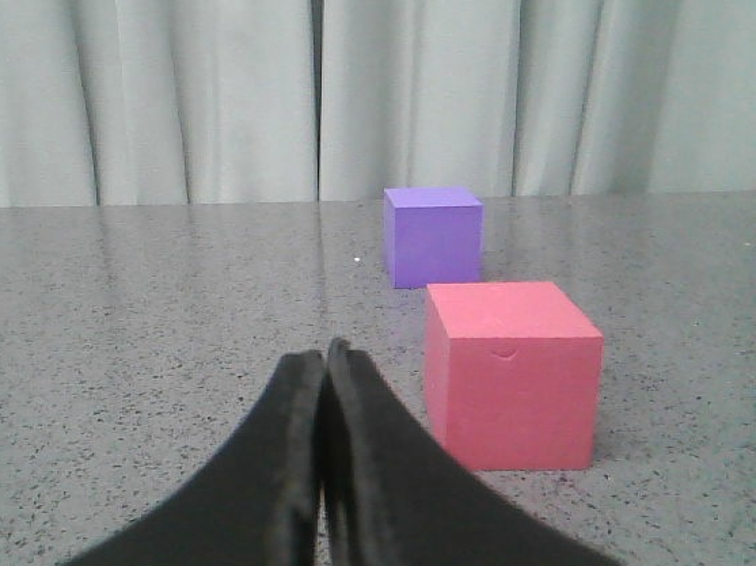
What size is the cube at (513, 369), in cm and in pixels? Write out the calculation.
True size ≈ 8.1 cm
Edge pixels: (513, 283), (513, 468)
Size in the image = 468 − 283 = 185 px
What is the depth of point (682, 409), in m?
0.32
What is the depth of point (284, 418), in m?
0.09
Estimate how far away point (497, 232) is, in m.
0.60
